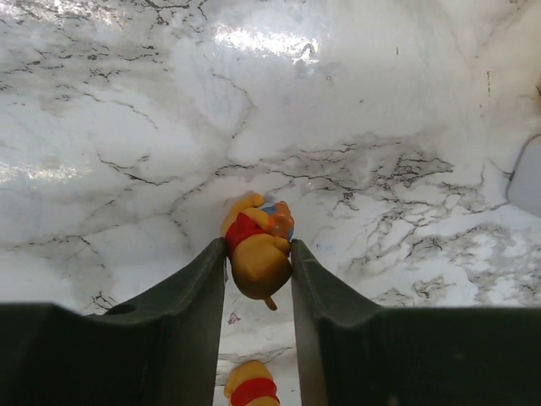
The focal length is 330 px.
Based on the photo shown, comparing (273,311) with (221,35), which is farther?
(273,311)

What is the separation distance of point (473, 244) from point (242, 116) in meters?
0.179

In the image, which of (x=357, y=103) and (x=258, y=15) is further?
(x=357, y=103)

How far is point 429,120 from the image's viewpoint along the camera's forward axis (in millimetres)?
176

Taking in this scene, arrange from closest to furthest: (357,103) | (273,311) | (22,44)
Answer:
(22,44) → (357,103) → (273,311)

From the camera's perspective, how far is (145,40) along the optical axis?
0.128 meters

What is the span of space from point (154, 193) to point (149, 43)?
2.47 inches

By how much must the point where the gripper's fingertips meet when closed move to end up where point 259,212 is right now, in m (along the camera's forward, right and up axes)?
(0.000, 0.001, 0.016)

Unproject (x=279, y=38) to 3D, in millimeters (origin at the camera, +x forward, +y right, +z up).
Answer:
(141, 3, 72)

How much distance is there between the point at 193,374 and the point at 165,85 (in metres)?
0.109

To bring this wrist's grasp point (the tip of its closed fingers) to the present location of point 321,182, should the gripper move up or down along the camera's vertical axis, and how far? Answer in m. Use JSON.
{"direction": "up", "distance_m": 0.032}

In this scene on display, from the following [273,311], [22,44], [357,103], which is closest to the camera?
[22,44]

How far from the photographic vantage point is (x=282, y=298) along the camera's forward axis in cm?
19.6

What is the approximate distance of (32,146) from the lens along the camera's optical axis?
132 mm

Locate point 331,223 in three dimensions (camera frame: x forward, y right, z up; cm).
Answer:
(18.4, 3.3, -0.9)

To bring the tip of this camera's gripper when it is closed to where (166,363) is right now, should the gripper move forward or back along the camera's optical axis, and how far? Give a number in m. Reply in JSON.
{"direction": "back", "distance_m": 0.082}

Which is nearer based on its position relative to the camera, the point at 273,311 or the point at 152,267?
the point at 152,267

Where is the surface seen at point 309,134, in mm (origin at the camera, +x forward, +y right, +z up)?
(161, 18, 35)

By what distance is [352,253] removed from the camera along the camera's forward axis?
0.196m

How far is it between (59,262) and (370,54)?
17.5 cm

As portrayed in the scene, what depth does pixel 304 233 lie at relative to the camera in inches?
7.17

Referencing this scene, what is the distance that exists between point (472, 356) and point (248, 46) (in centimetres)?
13.9

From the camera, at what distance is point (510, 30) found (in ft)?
0.551

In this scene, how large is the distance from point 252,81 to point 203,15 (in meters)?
0.032

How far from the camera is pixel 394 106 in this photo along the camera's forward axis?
167 mm

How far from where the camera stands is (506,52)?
6.78 inches

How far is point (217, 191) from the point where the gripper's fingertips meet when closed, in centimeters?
3.5
